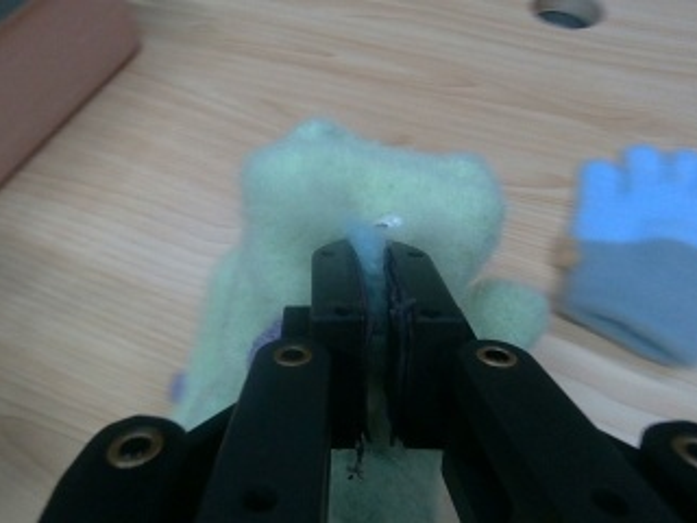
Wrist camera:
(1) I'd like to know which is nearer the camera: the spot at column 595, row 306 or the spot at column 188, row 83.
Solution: The spot at column 595, row 306
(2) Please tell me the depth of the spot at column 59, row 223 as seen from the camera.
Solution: 9.9 in
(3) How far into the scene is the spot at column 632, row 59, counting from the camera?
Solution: 12.5 in
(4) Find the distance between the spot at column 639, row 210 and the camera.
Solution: 9.6 in
